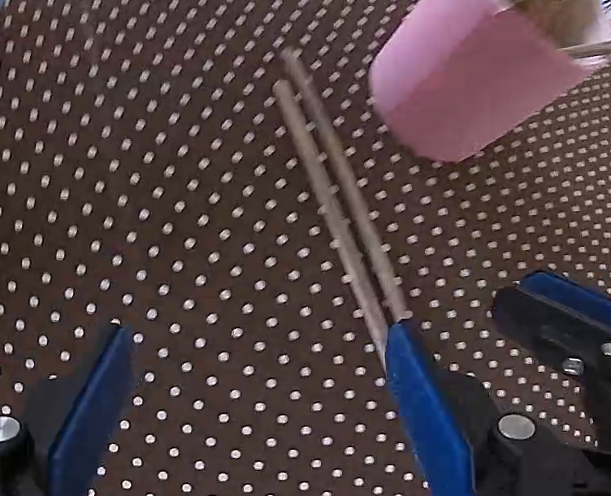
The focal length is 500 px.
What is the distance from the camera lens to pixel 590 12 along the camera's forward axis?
189mm

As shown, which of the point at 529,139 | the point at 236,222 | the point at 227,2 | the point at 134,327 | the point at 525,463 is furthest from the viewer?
the point at 529,139

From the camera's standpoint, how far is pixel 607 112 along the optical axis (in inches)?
12.52

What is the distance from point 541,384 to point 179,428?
18.7 centimetres

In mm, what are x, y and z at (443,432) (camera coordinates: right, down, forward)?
(25, 34, 84)

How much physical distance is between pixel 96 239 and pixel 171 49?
9.9 centimetres

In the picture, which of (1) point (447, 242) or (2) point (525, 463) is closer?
(2) point (525, 463)

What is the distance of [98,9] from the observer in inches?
8.38

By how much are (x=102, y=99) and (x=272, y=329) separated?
12.7cm

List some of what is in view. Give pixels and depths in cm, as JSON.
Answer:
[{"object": "worktop", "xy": [175, 190], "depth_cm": 20.7}]

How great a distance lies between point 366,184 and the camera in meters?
0.237

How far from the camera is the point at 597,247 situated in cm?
28.0

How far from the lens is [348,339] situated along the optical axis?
21.7cm

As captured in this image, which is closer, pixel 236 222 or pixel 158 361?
pixel 158 361

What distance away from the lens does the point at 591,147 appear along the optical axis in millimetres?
302

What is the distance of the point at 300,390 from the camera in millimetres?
205

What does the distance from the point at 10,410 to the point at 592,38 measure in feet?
0.962

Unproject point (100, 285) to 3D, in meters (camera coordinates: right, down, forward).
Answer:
(-0.082, 0.016, 0.190)
